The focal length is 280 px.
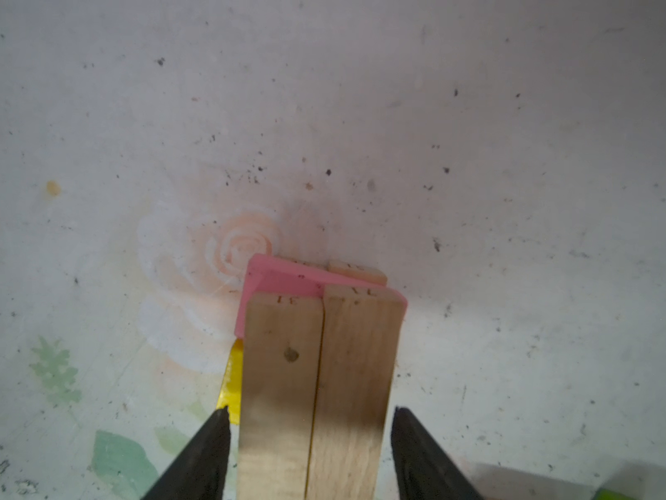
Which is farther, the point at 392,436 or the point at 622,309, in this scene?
the point at 622,309

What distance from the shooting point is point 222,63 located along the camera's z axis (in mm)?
114

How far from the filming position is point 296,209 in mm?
125

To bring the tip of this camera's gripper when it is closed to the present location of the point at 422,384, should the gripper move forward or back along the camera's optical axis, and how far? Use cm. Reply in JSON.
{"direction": "forward", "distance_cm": 5.2}

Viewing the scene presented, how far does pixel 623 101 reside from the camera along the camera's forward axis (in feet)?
0.43

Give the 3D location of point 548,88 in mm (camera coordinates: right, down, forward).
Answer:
(89, -62, 128)

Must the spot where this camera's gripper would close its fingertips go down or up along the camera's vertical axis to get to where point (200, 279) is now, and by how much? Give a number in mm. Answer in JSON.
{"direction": "up", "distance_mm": 42}

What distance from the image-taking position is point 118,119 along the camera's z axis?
0.370 ft

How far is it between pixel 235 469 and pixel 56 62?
0.632ft

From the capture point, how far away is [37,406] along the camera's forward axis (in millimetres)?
126

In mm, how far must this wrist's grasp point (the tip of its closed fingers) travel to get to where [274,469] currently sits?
22

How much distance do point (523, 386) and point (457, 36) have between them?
0.15 m

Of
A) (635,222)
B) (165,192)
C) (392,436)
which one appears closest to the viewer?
(392,436)

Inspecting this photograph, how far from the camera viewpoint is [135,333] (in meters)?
0.13

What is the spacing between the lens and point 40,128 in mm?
110

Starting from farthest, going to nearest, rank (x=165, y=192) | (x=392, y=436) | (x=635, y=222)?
(x=635, y=222), (x=165, y=192), (x=392, y=436)

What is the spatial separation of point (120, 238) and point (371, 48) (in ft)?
0.43

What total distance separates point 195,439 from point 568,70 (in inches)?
7.39

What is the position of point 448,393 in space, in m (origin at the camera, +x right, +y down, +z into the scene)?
(0.058, 0.069, 0.145)

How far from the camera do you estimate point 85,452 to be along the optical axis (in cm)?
13.2

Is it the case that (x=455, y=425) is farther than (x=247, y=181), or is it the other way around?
(x=455, y=425)

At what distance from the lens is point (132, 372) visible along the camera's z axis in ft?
0.42

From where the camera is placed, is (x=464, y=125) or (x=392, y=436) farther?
(x=464, y=125)

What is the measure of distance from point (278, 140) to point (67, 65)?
0.291 feet

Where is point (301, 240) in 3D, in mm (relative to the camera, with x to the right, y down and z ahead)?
(-15, -3, 127)

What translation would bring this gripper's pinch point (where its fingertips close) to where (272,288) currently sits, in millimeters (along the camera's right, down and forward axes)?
(-14, -42, 8)

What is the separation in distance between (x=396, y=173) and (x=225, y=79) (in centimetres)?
8.0
